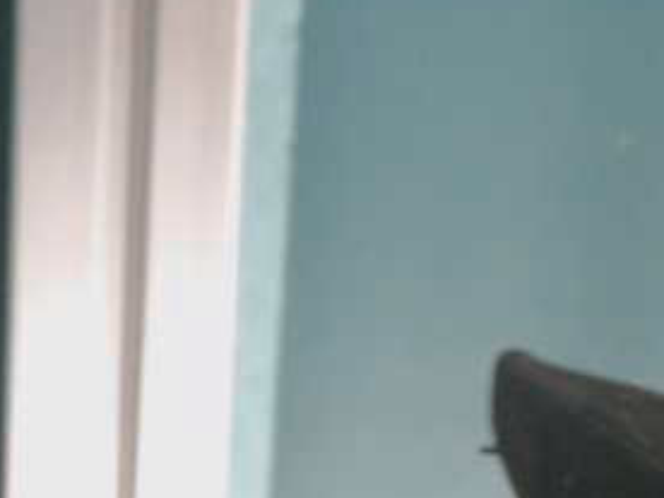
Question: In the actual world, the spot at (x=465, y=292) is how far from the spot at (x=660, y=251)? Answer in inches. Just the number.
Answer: 1.3

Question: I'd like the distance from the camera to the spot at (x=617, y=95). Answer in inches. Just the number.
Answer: 9.6

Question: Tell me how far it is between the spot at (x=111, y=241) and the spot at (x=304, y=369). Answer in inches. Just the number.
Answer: 1.9

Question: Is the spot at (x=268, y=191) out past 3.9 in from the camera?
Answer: Yes

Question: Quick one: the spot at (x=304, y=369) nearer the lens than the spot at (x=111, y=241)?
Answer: No

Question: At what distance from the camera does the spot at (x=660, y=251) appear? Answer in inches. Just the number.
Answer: 9.9

